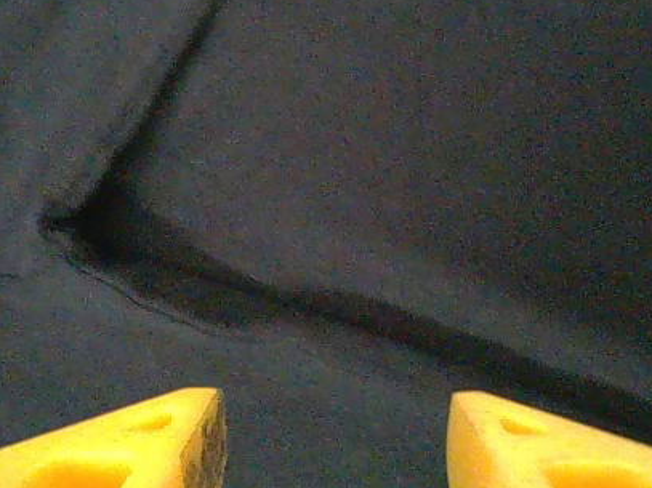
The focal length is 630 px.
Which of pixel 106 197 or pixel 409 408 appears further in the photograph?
pixel 106 197

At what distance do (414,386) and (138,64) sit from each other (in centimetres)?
11.4

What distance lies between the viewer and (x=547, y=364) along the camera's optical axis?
0.449 ft

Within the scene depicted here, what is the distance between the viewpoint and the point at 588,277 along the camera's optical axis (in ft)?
0.437

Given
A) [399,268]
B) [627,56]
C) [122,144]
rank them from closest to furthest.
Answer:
[627,56]
[399,268]
[122,144]

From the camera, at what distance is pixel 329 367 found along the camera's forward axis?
0.156 m

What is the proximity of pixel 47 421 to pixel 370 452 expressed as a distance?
10.0 cm

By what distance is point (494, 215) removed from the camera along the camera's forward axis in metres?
0.140

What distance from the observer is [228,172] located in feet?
0.541

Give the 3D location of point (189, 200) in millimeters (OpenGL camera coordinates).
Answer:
(-37, 12, -170)

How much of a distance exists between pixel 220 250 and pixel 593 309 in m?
0.091

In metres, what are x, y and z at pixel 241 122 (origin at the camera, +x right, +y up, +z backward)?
(-0.022, 0.032, -0.163)

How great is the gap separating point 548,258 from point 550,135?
27 millimetres

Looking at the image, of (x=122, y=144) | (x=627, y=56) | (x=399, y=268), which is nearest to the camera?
(x=627, y=56)

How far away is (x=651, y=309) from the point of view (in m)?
0.129

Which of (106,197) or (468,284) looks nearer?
(468,284)

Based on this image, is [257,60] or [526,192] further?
[257,60]

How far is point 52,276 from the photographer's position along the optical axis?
0.188 m

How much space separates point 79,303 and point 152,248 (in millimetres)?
31

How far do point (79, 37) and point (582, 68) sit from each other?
14.0 centimetres

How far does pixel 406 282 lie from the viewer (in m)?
0.148

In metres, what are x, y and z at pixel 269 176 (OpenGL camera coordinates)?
(-0.014, 0.017, -0.161)

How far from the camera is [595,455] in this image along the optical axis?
0.073m
